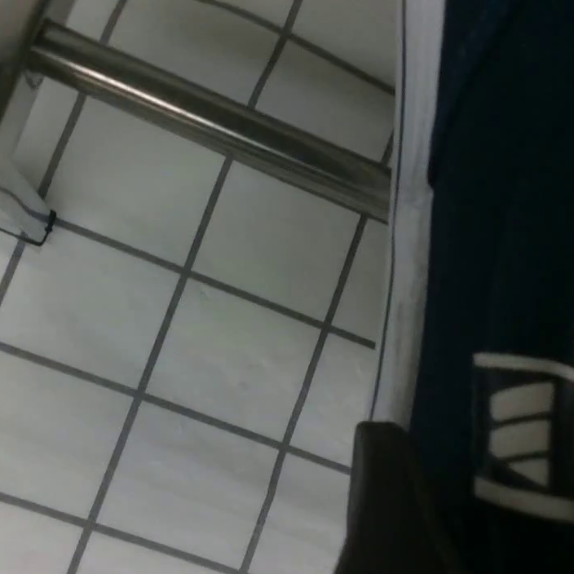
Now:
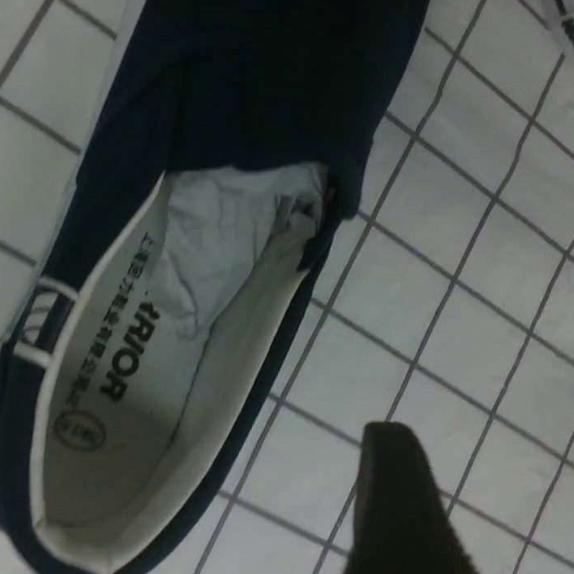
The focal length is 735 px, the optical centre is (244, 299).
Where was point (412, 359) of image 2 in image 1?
out of view
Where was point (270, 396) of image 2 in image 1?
out of view
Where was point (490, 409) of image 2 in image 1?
out of view
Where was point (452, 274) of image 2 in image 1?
out of view
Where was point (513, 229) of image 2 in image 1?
out of view
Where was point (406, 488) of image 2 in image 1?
on the gripper
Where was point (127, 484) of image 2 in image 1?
out of view
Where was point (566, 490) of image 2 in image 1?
out of view
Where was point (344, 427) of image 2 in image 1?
out of view
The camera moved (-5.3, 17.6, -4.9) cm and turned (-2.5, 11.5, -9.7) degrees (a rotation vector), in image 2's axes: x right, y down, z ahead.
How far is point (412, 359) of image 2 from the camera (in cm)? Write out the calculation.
In image 1: out of view, so can't triangulate
Depth by eye ~ 30.5 cm
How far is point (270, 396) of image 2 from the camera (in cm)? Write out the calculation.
In image 1: out of view, so can't triangulate
Depth by eye ~ 28.2 cm
